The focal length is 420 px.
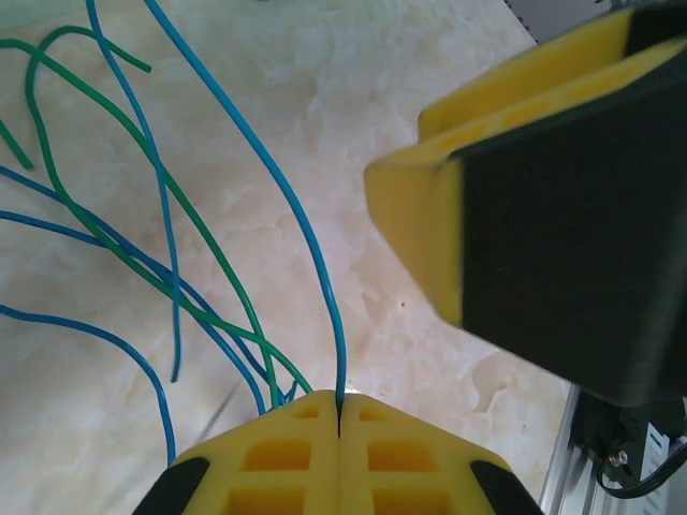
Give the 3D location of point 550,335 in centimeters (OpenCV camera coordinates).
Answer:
(3.7, 1.3, 7.2)

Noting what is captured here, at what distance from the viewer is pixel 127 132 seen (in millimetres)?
203

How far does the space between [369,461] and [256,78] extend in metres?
0.23

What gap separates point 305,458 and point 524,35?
48.8 centimetres

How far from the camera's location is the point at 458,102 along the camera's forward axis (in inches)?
5.02

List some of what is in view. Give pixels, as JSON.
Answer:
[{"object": "green cable", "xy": [94, 227]}]

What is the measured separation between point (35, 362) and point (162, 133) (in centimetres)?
11.8

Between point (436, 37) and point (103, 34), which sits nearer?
point (103, 34)

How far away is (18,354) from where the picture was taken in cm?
16.0

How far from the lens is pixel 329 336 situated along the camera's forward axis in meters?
0.23

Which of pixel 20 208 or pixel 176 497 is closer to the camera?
pixel 176 497

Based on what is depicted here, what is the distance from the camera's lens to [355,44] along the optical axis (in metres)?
0.30

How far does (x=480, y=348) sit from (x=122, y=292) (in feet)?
0.71

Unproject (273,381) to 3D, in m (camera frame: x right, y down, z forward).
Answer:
(-0.030, 0.057, 0.199)

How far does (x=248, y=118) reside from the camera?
0.24 m

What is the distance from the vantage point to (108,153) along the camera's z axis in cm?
19.6

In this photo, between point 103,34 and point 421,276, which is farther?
point 103,34

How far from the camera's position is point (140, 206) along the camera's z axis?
19.7 cm
